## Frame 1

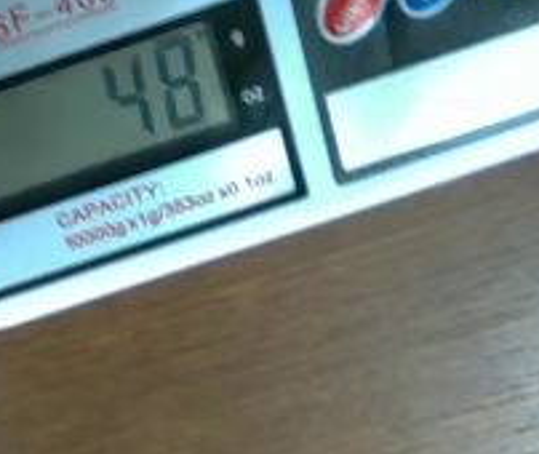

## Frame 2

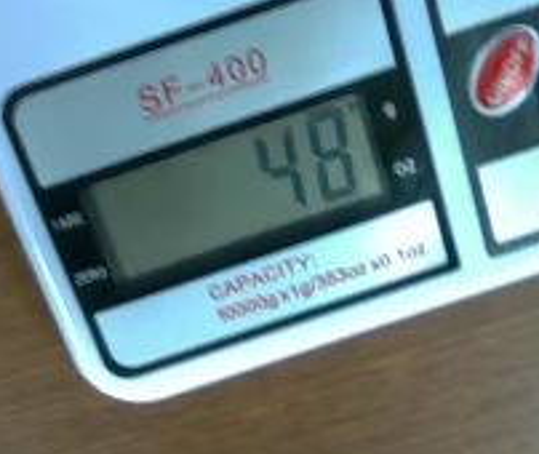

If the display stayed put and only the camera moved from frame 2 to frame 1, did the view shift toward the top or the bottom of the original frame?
the bottom

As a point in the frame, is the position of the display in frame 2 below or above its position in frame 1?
below

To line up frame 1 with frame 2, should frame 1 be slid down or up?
down

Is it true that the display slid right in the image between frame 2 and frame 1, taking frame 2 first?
no

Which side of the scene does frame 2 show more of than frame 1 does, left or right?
left

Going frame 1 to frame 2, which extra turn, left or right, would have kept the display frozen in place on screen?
right

